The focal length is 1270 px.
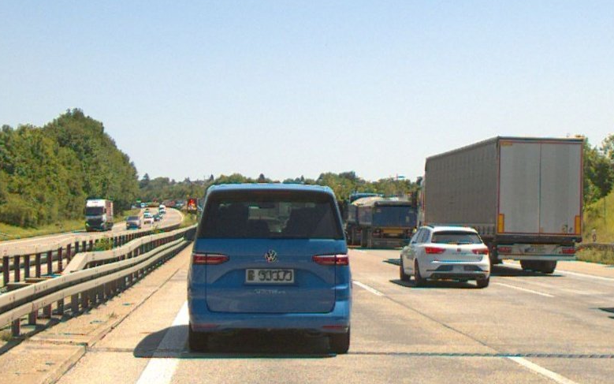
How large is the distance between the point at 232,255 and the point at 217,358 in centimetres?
109

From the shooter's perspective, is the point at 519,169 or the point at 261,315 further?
the point at 519,169

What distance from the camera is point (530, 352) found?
14.6m

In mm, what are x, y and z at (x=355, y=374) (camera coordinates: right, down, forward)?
(469, 1671, 12186)

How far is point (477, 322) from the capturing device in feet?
61.6

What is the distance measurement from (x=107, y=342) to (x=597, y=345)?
591cm

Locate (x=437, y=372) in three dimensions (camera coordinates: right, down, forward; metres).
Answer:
(1.29, 1.69, 12.52)

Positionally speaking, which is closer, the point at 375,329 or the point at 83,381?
the point at 83,381

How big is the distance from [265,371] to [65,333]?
384cm

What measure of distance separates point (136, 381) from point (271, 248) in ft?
9.26

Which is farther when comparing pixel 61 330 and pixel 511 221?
pixel 511 221

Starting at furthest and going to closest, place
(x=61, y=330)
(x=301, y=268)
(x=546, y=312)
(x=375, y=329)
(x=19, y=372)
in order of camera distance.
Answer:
1. (x=546, y=312)
2. (x=375, y=329)
3. (x=61, y=330)
4. (x=301, y=268)
5. (x=19, y=372)

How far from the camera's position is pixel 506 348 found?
1504cm

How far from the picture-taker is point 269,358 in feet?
44.2

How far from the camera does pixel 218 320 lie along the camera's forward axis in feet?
44.9

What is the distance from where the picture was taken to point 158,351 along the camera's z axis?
14105 mm

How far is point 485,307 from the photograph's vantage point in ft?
73.4

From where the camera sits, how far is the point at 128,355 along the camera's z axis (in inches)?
539

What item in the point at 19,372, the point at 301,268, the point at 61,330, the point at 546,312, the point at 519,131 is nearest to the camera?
the point at 19,372

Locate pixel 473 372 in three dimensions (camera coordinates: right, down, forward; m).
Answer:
(1.63, 1.69, 12.47)

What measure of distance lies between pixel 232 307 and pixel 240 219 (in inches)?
37.0

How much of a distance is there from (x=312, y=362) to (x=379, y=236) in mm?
58530

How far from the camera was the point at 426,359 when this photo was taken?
13.6 m
